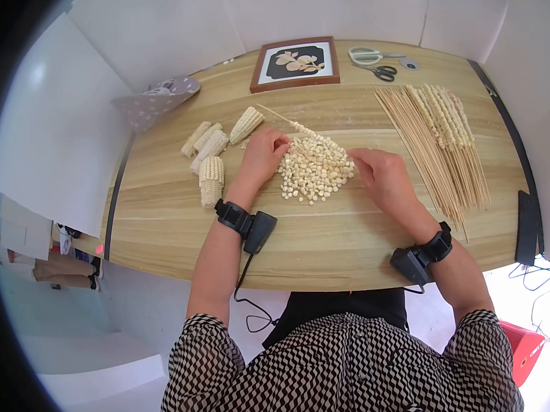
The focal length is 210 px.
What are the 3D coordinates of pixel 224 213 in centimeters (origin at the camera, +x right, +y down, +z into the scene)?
(-8.0, 1.1, 32.9)

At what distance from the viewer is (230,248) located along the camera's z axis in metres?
0.329

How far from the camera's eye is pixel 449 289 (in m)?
0.219

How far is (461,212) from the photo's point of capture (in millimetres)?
270

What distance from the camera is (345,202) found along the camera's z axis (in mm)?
345

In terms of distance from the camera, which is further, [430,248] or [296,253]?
[296,253]

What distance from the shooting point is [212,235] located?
33.1cm

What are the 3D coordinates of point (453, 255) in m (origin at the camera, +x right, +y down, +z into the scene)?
(0.243, 0.072, 0.213)

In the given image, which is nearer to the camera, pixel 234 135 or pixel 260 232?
pixel 260 232

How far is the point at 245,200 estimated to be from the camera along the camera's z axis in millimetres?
335

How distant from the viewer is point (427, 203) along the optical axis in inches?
11.80

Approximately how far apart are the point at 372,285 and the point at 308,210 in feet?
0.538

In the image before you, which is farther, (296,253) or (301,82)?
(301,82)

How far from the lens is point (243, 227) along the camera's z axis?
0.341 m

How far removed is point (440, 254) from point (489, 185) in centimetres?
23.5

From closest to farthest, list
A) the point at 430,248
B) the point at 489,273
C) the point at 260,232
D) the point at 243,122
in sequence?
the point at 430,248
the point at 260,232
the point at 243,122
the point at 489,273

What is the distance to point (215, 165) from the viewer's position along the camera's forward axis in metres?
0.397

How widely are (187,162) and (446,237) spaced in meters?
0.542

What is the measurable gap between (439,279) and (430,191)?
157 mm

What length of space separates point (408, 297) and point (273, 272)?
35.91 inches

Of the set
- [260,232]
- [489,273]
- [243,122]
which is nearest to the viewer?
[260,232]

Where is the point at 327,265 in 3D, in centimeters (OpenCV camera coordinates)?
(8.1, 9.5, 32.2)

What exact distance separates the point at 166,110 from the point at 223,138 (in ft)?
0.988
